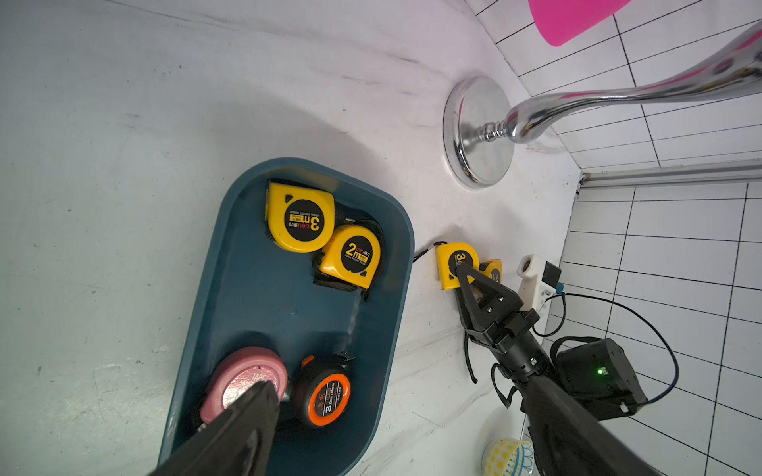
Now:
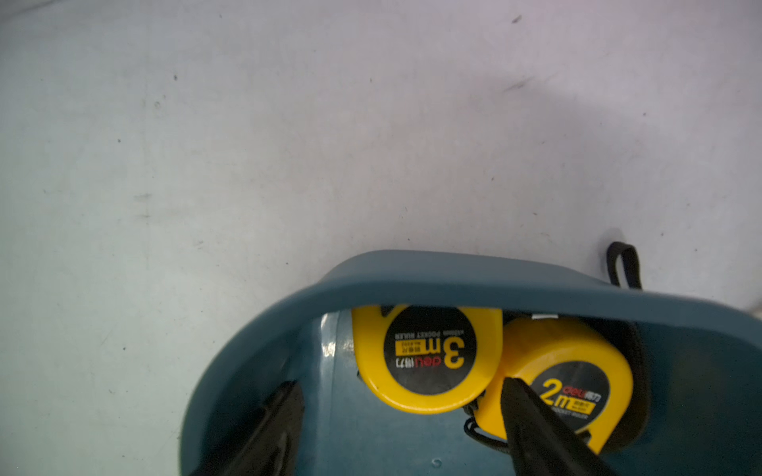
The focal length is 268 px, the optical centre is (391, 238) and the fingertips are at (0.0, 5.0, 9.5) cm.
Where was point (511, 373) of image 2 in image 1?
[336, 238]
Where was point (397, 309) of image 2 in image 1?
[292, 200]
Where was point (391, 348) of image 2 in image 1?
[287, 216]
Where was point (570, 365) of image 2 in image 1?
[359, 237]
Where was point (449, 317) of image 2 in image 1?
[314, 208]
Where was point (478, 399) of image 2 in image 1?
[322, 249]
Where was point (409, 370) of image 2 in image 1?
[294, 228]
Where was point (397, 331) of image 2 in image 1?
[291, 210]
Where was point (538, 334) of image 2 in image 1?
[347, 225]
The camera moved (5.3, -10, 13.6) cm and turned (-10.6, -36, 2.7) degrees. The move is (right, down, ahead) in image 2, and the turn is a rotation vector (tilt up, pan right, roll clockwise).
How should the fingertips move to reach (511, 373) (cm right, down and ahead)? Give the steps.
In image 1: (336, 238)
Lens distortion: small
Without the rotation = (336, 238) rotated by (10.6, 36, -2.7) degrees = (512, 183)
Disparity in y = 183 − 373 = -190 px
Pixels from centre = 183 − 238 = -55 px
Depth = (focal length × move down − pixels from centre × move ahead) ÷ disparity = (268 × (-10) − (-55) × 13.6) ÷ (-190) = (-2680 − (-748)) ÷ (-190) = -1932 ÷ (-190) = 10.2 cm
Right of the camera ≈ 4.6 cm
Down from the camera ≈ 4.8 cm
From the fingertips = (right, down, depth) − fingertips = (4.6, 4.8, 10.2) − (0.0, 5.0, 9.5) = (4.6, -0.2, 0.7) cm
Between the fingers? maybe
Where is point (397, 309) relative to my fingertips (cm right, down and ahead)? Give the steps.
In image 1: (292, 200)
Lens distortion: small
Without the rotation = (292, 200) rotated by (10.6, 36, -2.7) degrees = (463, 148)
Disparity in y = 148 − 309 = -161 px
Pixels from centre = 148 − 238 = -90 px
Depth = (focal length × move down − pixels from centre × move ahead) ÷ disparity = (268 × (-10) − (-90) × 13.6) ÷ (-161) = (-2680 − (-1224)) ÷ (-161) = -1456 ÷ (-161) = 9.0 cm
Right of the camera = (x − centre x) × depth ÷ focal length = (397 − 391) × 9.0 ÷ 268 = 0.2 cm
Down from the camera = (y − centre y) × depth ÷ focal length = (309 − 238) × 9.0 ÷ 268 = 2.4 cm
From the fingertips = (right, down, depth) − fingertips = (0.2, 2.4, 9.0) − (0.0, 5.0, 9.5) = (0.2, -2.6, -0.5) cm
Between the fingers? no
